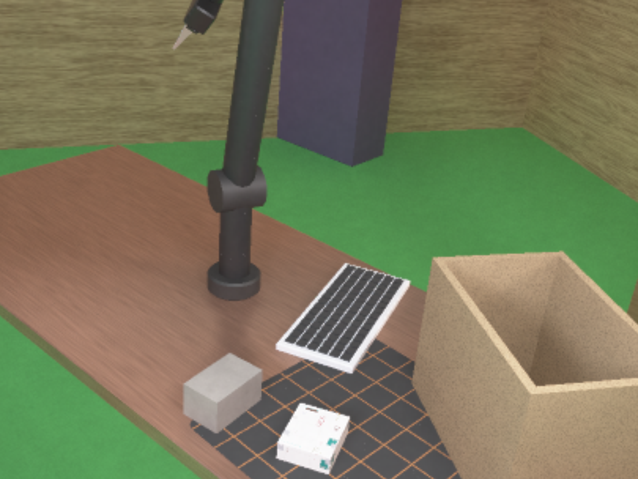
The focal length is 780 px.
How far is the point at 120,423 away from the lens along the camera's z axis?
224.8 cm

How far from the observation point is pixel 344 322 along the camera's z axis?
1.296m

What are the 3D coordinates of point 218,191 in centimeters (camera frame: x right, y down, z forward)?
(-16.6, -7.9, 127.6)

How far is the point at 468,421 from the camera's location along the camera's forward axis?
0.993 m

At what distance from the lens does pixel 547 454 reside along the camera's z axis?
88.5cm

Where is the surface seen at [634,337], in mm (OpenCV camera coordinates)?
(386, 121, 965)

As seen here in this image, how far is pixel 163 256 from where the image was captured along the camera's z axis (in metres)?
1.481

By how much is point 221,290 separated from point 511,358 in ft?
1.978

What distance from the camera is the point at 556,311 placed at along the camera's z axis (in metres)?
1.137

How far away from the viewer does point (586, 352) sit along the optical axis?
1.066 m

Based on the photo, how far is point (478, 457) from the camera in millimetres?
970

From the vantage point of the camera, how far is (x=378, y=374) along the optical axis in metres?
1.206

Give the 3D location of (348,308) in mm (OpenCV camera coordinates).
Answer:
(51, 118, 1342)
